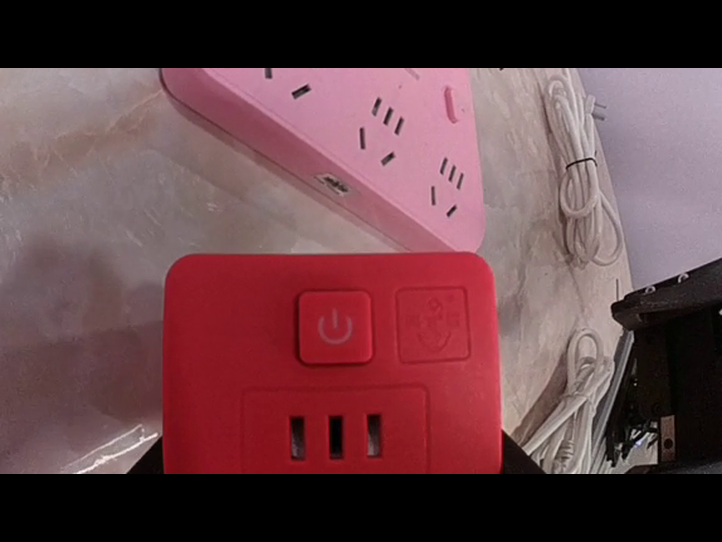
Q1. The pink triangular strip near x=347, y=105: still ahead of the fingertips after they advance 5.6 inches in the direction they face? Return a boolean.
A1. false

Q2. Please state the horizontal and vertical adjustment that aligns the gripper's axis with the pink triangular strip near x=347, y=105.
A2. 0.3 inches right and 2.2 inches up.

